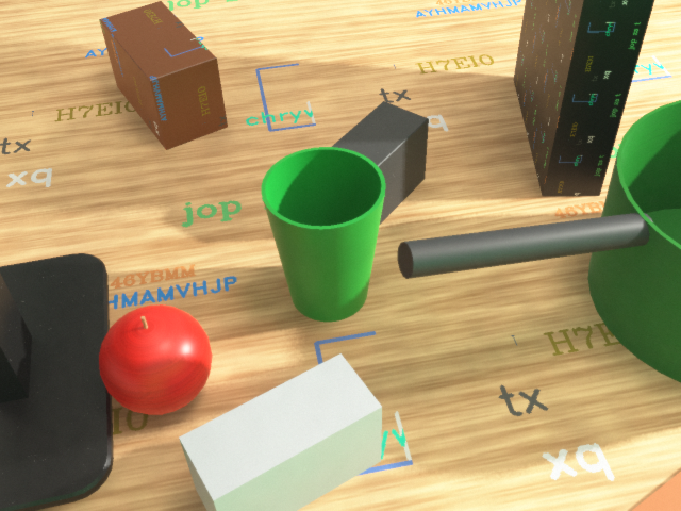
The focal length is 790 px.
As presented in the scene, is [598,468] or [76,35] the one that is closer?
[598,468]

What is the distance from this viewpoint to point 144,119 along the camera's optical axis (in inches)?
30.62

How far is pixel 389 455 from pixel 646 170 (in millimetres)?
311

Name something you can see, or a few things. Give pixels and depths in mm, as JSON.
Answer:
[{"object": "block", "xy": [287, 443], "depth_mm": 454}, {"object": "cup", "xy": [326, 252], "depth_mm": 530}, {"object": "box", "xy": [165, 73], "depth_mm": 699}]

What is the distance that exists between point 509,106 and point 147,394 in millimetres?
469

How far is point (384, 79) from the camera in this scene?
0.824 m

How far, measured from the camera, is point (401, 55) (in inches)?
33.63

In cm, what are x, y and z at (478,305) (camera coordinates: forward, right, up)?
(60.7, 10.7, -3.8)

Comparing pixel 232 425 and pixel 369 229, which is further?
pixel 369 229

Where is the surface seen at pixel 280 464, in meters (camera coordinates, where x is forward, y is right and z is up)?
(0.446, -0.034, -0.119)

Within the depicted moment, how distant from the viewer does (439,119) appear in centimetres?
77.3

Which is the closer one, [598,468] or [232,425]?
[232,425]

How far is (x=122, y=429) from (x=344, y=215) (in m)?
0.222

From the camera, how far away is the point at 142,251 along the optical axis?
0.657 metres

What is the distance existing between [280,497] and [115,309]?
22.4 centimetres

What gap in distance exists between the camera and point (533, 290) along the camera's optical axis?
24.24 inches

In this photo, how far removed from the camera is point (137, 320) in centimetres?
51.7

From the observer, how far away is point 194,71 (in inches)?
28.05
